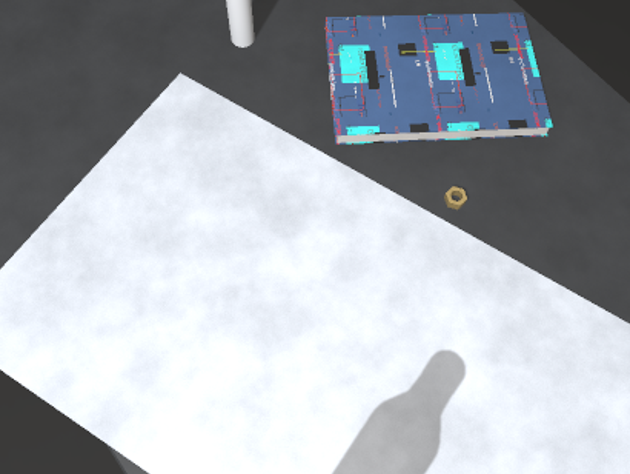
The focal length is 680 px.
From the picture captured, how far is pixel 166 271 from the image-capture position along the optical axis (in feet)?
2.138

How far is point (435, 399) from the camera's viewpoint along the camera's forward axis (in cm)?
60.8

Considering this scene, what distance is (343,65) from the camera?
0.732m

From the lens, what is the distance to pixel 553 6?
1671 mm

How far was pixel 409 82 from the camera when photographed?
725 millimetres

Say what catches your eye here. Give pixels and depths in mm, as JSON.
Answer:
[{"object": "book", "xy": [434, 79], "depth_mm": 727}]

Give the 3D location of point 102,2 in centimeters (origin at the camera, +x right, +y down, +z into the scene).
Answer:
(-24.4, -26.9, 78.2)

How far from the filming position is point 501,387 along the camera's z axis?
61.3 centimetres

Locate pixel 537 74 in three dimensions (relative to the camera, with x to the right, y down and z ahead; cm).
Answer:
(24.5, -17.9, 73.3)

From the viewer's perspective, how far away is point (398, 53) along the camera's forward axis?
0.740 m

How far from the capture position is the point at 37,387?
23.93 inches

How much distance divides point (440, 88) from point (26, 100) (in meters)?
0.437
